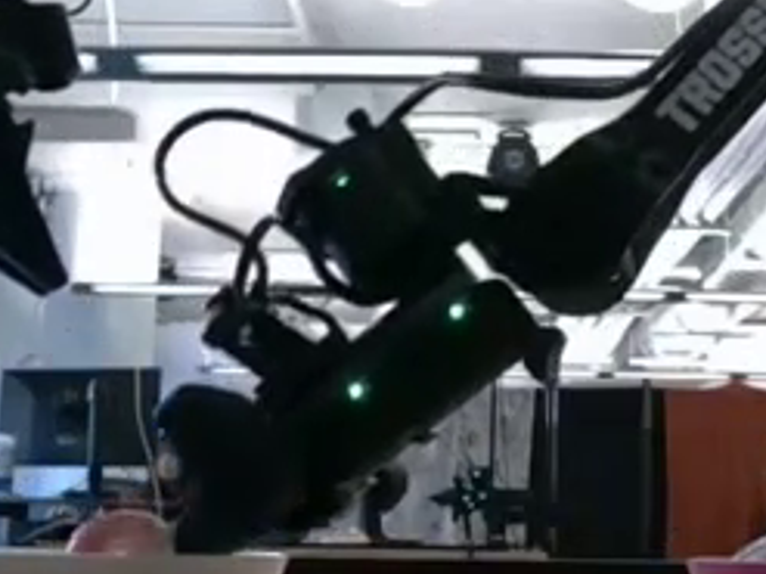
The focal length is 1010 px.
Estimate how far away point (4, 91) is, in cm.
42.6
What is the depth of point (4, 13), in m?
0.49
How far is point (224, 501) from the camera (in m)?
0.40
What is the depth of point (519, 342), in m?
0.45
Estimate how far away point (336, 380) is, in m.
0.47
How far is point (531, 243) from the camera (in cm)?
43.5
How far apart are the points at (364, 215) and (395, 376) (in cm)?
7.7
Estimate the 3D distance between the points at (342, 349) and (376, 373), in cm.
2.3
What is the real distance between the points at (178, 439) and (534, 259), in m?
0.17
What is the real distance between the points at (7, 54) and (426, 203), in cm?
18.9
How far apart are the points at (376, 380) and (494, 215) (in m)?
0.09
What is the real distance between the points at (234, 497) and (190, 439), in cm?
3.1
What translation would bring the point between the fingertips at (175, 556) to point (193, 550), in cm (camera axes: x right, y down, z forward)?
1.3, -0.5, -1.5
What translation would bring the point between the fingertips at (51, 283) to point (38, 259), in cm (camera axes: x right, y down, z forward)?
0.4, -0.8, -2.5
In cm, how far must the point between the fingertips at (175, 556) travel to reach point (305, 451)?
10.1
